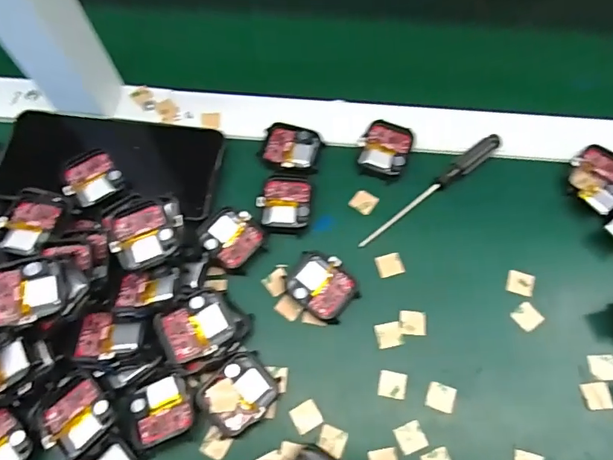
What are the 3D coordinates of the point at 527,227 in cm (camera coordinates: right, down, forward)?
(15.5, -0.1, 33.1)

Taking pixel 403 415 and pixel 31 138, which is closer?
pixel 403 415

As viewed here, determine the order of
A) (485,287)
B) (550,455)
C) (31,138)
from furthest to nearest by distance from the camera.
(31,138) → (485,287) → (550,455)

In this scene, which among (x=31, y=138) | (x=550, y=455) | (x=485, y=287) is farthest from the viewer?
(x=31, y=138)

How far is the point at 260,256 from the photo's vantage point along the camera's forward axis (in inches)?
13.17

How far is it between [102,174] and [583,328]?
344mm

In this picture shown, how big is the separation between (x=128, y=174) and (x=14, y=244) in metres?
0.149

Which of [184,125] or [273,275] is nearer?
[273,275]

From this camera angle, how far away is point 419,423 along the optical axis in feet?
0.939

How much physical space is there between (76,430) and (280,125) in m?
0.244

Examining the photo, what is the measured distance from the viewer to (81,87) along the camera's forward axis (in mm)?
353

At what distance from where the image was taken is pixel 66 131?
0.402 m

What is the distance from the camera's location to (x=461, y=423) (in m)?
0.285

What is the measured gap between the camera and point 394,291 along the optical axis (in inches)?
12.64

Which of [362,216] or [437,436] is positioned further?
[362,216]

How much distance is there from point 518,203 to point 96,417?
1.005 feet

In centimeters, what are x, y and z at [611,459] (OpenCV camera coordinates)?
(17.6, 13.2, 27.0)

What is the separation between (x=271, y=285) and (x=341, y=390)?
82mm

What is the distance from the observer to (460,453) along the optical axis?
0.279 meters

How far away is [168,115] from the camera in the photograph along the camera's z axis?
38.4 cm

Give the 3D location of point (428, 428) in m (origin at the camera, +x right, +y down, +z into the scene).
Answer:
(0.073, 0.119, 0.285)

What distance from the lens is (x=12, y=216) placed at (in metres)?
0.324

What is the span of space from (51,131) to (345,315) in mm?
280
